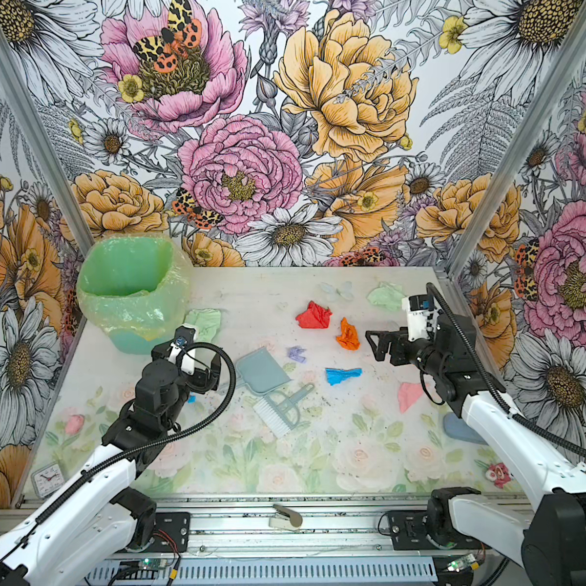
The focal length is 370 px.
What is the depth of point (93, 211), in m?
1.087
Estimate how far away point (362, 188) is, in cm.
105.1
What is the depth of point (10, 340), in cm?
82.6
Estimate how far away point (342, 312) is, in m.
1.126
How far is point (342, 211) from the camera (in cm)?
110.4
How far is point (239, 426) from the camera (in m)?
0.895
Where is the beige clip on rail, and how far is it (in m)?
(288, 518), 0.754 m
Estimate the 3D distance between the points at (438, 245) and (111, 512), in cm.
115.6
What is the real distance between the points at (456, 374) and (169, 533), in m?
0.626
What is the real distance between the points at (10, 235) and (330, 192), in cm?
80.3
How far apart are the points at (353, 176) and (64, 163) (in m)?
0.769
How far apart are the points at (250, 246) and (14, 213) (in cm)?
63.3
